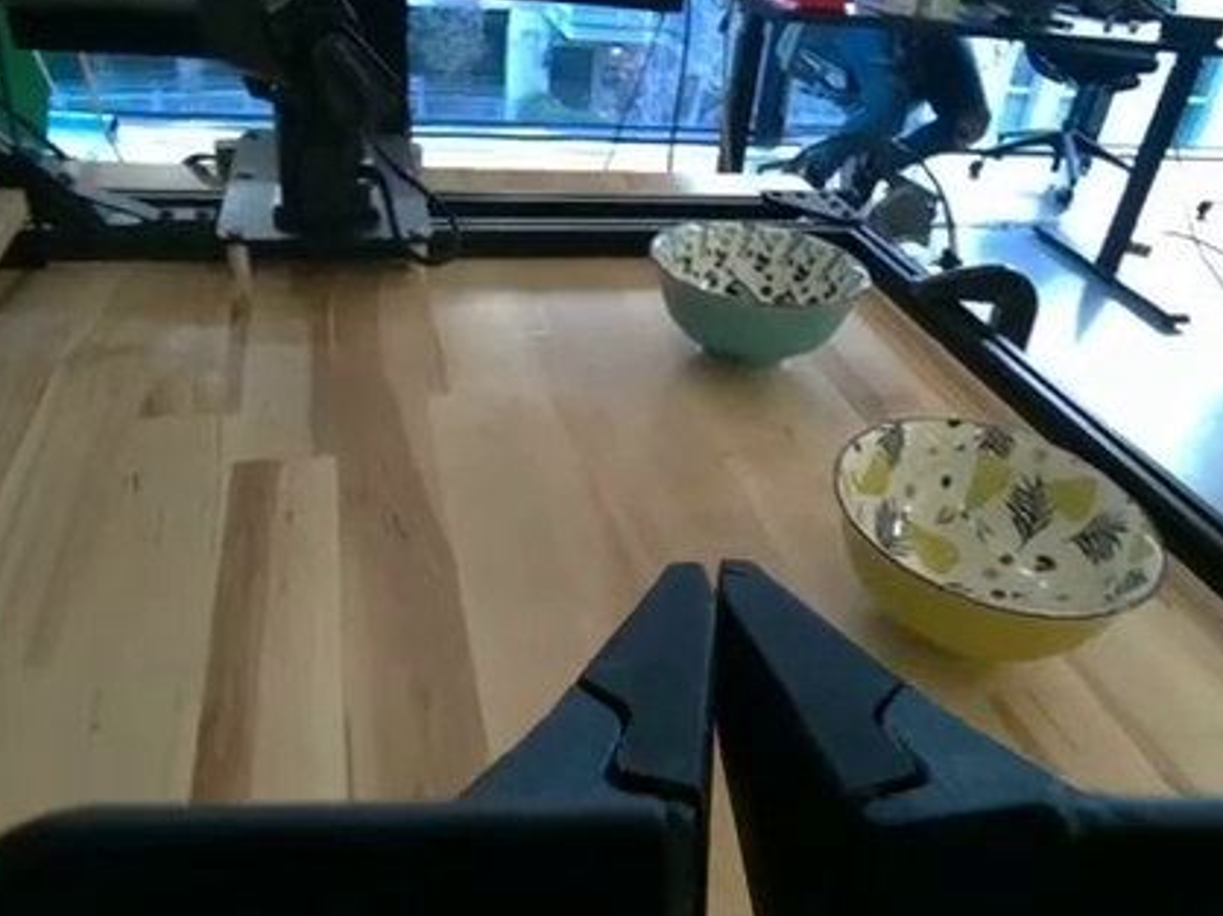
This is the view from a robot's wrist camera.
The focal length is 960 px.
Q: Width across the patterned bowl seen at (1005, 551), please. (Unit: cm) Return JSON.
A: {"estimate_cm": 11.8}
Q: I'm wondering how far the mini bowl seen at (724, 256) is from the patterned bowl seen at (1005, 551). (Unit: cm) Return JSON.
A: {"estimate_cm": 26.1}
Q: Tell me the distance from the viewpoint to the mini bowl seen at (724, 256). (Unit: cm) Return JSON.
A: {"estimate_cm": 57.7}
